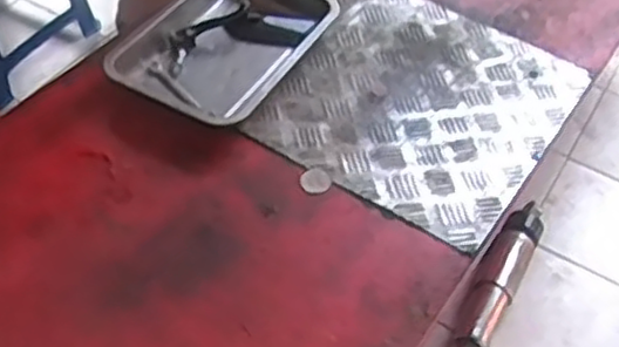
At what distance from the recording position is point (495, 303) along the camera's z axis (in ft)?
3.365

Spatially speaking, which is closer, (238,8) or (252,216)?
(252,216)

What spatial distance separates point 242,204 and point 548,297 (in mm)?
451

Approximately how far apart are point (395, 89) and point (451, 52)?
0.378 ft

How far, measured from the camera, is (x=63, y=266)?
86.6 cm

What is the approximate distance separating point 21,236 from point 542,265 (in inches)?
26.98

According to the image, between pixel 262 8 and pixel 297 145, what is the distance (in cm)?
24.4

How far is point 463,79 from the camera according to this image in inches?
43.00

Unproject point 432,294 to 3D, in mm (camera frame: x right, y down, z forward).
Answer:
(137, 135, 881)

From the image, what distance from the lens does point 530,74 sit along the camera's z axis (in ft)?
3.576

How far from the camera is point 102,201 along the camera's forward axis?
926 mm

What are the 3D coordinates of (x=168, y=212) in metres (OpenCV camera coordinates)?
(-0.161, 0.045, 0.920)

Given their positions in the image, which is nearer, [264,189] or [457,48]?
[264,189]

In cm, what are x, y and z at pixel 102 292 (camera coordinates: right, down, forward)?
(-21.8, 12.6, 85.2)

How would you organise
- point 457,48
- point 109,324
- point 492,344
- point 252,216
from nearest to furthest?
point 109,324
point 252,216
point 492,344
point 457,48

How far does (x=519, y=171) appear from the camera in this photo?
0.993m

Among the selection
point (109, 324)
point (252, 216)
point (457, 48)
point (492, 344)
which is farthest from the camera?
point (457, 48)

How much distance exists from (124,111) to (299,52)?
0.797ft

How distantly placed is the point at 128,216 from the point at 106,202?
0.035 meters

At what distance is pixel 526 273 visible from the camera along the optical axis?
1104 mm

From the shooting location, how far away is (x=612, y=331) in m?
1.040

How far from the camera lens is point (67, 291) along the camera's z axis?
85.1 centimetres

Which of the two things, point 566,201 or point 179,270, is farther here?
point 566,201
